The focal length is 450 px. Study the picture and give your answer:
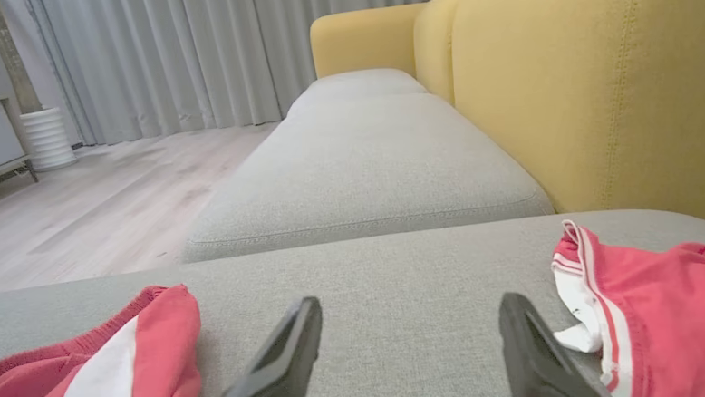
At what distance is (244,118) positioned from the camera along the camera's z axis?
3.905 metres

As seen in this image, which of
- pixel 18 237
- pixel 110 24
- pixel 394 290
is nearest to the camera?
pixel 394 290

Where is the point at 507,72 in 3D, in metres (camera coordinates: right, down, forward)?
(0.316, -0.256, 0.931)

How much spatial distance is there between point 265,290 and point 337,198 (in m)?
0.322

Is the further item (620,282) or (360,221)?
(360,221)

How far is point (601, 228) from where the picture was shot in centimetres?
40.5

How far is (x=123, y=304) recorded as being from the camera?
383 millimetres

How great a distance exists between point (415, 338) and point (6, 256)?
1.971 meters

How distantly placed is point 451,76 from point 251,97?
98.01 inches

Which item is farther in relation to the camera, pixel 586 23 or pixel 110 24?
pixel 110 24

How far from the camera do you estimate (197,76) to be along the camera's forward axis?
381.0 cm

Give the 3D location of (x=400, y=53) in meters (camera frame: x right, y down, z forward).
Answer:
(0.289, -0.842, 2.779)

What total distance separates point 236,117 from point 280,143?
299.9 centimetres

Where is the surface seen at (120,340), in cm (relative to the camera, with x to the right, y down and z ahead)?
(-12.6, 7.7, 24.7)

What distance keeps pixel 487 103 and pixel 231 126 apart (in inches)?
121.75

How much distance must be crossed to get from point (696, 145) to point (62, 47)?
418.8 cm

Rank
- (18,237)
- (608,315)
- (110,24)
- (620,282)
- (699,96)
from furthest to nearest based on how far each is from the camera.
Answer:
(110,24)
(18,237)
(699,96)
(620,282)
(608,315)

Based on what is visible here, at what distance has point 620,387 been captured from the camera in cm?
19.0

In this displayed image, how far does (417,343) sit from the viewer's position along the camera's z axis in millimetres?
272

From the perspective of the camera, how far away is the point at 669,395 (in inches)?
7.19

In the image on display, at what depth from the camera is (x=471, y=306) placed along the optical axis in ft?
0.990

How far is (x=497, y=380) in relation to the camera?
9.15 inches
